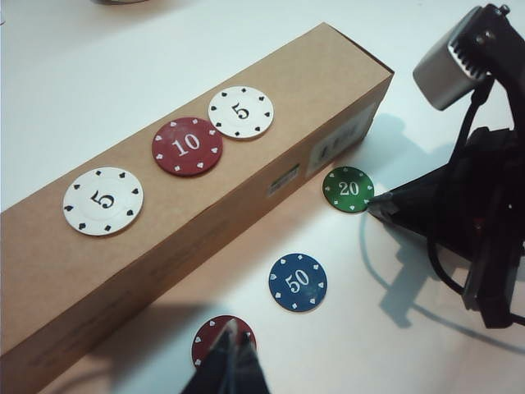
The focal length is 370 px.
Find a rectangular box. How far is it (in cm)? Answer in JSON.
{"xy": [74, 285], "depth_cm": 17.0}
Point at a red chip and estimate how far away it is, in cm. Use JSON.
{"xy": [186, 145], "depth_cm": 20.5}
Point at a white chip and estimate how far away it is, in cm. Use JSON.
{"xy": [102, 200], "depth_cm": 18.7}
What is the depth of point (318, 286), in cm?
24.3
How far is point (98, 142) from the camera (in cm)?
28.2
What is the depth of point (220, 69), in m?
0.324
